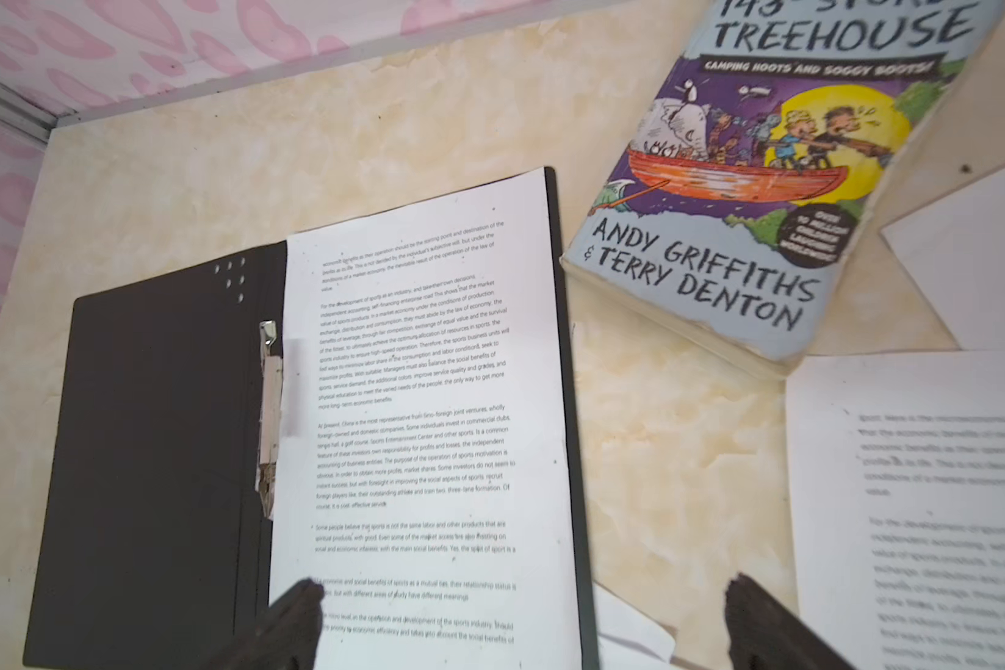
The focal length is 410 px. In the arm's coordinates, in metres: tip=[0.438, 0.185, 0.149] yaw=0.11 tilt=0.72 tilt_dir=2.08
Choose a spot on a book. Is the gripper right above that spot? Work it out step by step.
Book: pixel (798, 95)
Spot straight below the gripper: (599, 513)
Gap right in the picture ~ 0.110 m
Gap up in the picture ~ 0.195 m
Picture right, in the arm's axes = (cos(yaw), sin(yaw)) = (cos(0.11), sin(0.11)) = (0.994, 0.110)
Picture up, in the arm's axes = (-sin(yaw), cos(yaw)) = (-0.110, 0.994)
Move = gap right * picture right + gap up * picture up = 0.110 * (0.994, 0.110) + 0.195 * (-0.110, 0.994) = (0.088, 0.206) m
New position = tip + move = (0.438, 0.185) + (0.088, 0.206) = (0.526, 0.391) m
Distance to move = sqrt(0.088**2 + 0.206**2) = 0.224 m
Lined up (within 0.02 m)? 0.224 >= 0.02, so no
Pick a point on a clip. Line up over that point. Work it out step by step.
Clip: pixel (269, 334)
Spot straight below the gripper: (599, 513)
Gap right in the picture ~ -0.238 m
Gap up in the picture ~ 0.113 m
Picture right, in the arm's axes = (cos(yaw), sin(yaw)) = (cos(0.11), sin(0.11)) = (0.994, 0.110)
Picture up, in the arm's axes = (-sin(yaw), cos(yaw)) = (-0.110, 0.994)
Move = gap right * picture right + gap up * picture up = -0.238 * (0.994, 0.110) + 0.113 * (-0.110, 0.994) = (-0.249, 0.086) m
New position = tip + move = (0.438, 0.185) + (-0.249, 0.086) = (0.189, 0.271) m
Distance to move = sqrt((-0.249)**2 + 0.086**2) = 0.263 m
Lined up already (within 0.02 m)? 0.263 >= 0.02, so no
